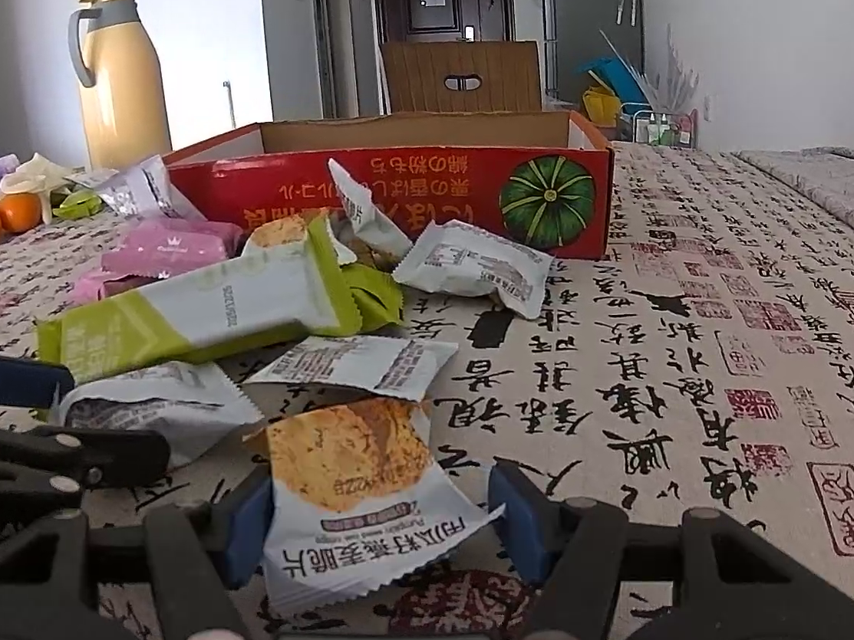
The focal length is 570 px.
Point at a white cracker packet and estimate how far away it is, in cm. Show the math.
Pixel: (459, 259)
Edge pixels: (413, 248), (546, 284)
Span in the image = sqrt((546 - 413)**2 + (284 - 248)**2) = 138 px
Actual span ~ 7.1 cm
Depth = focal length * actual span / span in the image = 570 * 7.1 / 138 = 29.3 cm
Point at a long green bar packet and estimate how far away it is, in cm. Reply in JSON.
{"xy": [279, 293], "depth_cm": 23.4}
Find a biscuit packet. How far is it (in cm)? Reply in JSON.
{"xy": [365, 505], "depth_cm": 13.4}
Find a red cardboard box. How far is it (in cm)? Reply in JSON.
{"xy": [522, 176], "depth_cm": 31.8}
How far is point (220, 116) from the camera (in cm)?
284.0
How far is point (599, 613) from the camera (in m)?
0.061
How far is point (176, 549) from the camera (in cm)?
7.7
